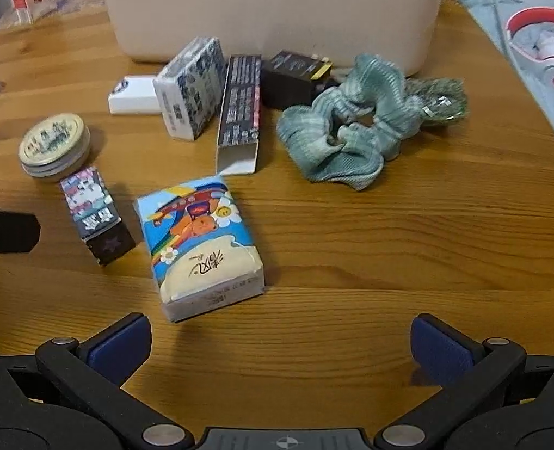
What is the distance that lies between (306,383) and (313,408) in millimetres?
12

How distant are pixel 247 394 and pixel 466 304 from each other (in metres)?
0.111

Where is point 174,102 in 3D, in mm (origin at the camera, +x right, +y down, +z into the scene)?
(-65, -76, 240)

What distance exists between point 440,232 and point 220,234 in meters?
0.117

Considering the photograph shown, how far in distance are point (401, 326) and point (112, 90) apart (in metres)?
0.266

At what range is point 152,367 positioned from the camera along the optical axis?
0.544 feet

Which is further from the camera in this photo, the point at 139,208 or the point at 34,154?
the point at 34,154

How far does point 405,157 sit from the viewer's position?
0.811ft

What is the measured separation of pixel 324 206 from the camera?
0.222 m

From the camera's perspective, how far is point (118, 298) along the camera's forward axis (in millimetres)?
188

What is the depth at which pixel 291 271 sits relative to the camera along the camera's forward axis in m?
0.196

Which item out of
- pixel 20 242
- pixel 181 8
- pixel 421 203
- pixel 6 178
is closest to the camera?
pixel 20 242

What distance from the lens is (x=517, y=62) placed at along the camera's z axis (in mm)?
453

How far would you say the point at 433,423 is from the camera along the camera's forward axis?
59mm

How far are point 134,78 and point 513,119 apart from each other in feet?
1.003

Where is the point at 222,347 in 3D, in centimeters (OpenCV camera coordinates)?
(-2.4, 5.4, 17.2)

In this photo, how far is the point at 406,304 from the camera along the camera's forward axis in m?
0.182

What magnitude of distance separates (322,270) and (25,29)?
22.27 inches

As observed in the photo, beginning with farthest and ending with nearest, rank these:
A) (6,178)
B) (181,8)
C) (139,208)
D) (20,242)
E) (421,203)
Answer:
(181,8), (6,178), (421,203), (139,208), (20,242)

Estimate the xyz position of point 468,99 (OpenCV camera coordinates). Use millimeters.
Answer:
(156, -102, 293)

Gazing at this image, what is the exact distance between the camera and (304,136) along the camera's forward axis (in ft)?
0.743

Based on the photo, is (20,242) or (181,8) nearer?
(20,242)

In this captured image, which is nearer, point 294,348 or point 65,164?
point 294,348
